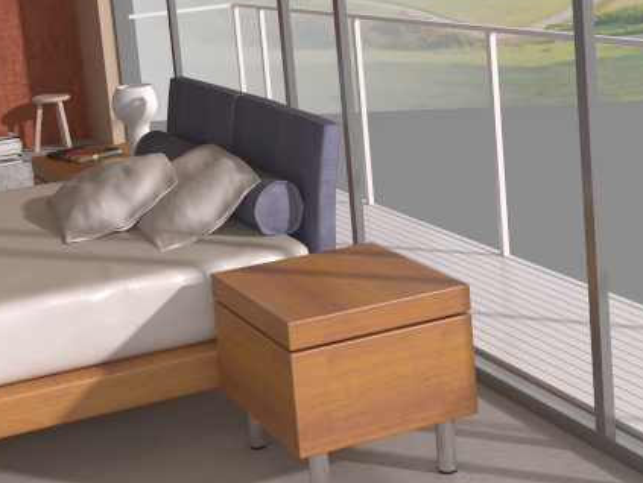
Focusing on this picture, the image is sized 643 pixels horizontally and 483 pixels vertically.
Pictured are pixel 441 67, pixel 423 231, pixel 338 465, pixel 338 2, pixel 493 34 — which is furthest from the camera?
pixel 441 67

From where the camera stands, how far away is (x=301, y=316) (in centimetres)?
369

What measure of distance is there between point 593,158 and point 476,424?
3.28ft

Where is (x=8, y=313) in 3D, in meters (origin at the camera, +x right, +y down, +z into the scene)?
(-0.94, 0.22, 4.07)

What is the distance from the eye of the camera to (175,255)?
4.42 meters

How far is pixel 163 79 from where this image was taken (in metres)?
26.3

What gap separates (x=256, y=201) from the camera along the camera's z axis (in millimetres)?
4536

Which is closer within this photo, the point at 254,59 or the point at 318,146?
the point at 318,146

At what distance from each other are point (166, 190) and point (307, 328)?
1.32m

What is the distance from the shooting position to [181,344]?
14.2ft

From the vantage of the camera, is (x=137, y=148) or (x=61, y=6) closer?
(x=137, y=148)

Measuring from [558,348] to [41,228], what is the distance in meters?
1.92

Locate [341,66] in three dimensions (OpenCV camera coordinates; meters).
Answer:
(0.08, -0.70, 5.33)

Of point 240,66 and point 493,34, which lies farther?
point 240,66

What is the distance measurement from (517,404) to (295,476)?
0.83m

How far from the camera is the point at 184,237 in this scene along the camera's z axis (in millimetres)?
4567

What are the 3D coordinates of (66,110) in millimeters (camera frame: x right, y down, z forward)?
(-1665, -857, 8723)

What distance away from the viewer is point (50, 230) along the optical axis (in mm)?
4952

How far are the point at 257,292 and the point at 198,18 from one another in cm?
2244

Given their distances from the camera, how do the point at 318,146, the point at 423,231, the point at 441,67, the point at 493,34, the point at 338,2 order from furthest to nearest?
the point at 441,67 → the point at 423,231 → the point at 493,34 → the point at 338,2 → the point at 318,146

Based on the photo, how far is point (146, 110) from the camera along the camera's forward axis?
6.12m

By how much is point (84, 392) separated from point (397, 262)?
1033mm

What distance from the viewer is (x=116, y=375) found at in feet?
13.7
